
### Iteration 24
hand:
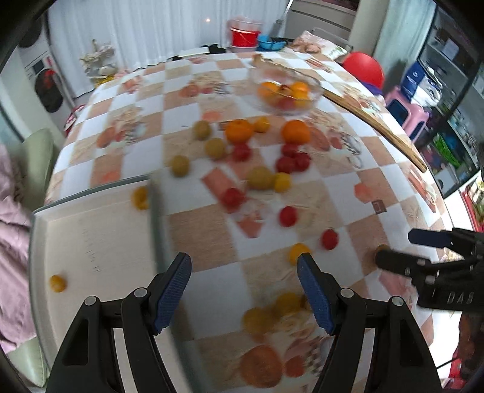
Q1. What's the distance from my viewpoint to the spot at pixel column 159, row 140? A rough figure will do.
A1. That's 24 centimetres.

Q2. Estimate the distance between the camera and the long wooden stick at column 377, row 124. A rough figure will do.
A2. Approximately 28 centimetres.

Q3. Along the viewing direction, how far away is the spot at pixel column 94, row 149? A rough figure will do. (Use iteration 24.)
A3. Depth: 23 centimetres.

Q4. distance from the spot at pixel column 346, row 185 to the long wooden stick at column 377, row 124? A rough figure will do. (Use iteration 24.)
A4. Around 20 centimetres, point to point.


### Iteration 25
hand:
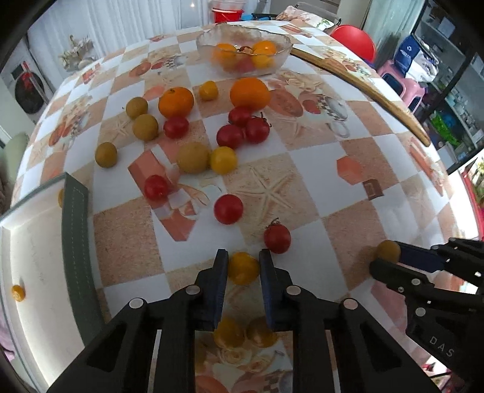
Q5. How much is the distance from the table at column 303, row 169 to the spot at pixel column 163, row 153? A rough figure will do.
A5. Best guess: 13 centimetres.

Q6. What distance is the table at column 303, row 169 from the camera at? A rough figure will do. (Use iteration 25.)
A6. Somewhere near 16 centimetres.

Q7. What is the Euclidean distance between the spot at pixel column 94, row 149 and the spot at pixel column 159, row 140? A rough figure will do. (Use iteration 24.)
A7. About 13 centimetres apart.

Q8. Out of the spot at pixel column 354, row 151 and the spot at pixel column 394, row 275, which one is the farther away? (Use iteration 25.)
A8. Farther: the spot at pixel column 354, row 151

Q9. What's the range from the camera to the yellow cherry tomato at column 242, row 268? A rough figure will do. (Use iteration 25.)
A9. It's about 11 centimetres away.

